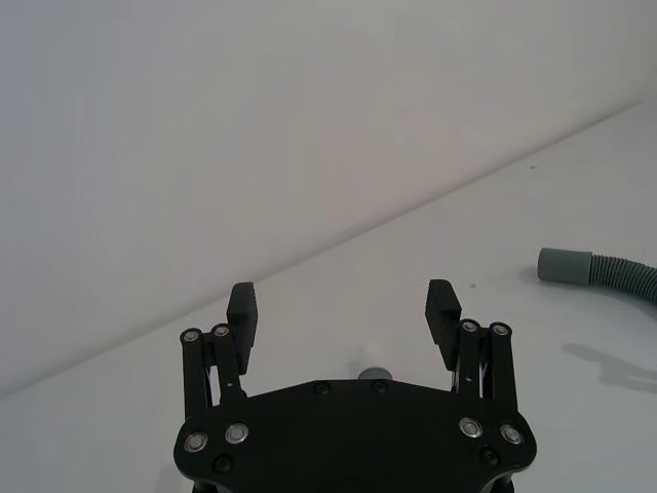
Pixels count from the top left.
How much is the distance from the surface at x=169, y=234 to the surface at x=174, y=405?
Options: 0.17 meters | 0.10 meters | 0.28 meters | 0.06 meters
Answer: 0.17 meters
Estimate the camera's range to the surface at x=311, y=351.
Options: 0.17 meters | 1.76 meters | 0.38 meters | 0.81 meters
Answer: 0.38 meters
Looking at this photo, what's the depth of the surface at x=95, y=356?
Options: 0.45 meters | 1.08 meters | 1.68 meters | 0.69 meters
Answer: 0.45 meters
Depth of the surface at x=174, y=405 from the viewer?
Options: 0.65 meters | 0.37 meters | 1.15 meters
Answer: 0.37 meters
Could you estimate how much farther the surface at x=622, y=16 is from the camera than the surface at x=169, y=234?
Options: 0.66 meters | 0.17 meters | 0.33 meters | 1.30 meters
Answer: 0.17 meters
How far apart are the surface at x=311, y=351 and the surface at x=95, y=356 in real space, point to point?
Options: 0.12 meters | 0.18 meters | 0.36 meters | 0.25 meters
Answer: 0.25 meters
